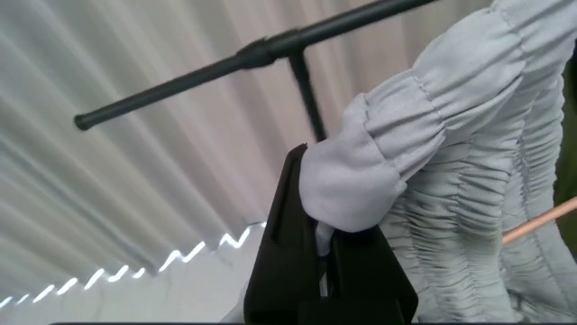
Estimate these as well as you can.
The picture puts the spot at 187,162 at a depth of 139cm.
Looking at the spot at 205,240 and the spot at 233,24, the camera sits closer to the spot at 233,24.
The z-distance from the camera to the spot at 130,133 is 127cm.
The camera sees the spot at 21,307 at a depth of 198cm.
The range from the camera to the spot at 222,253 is 172cm.
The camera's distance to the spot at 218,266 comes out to 165cm.
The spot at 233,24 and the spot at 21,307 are 239cm apart.
